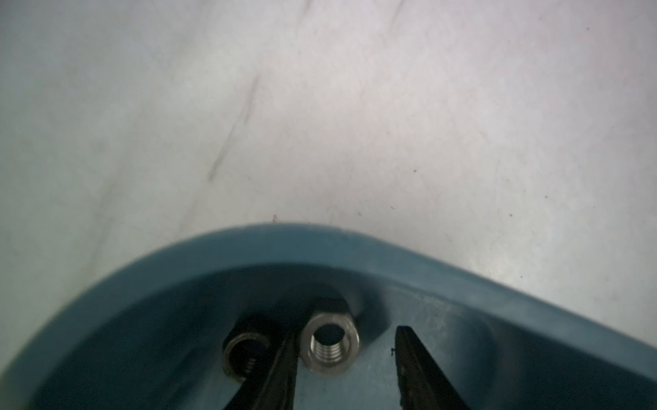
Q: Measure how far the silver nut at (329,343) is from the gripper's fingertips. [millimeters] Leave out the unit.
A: 6
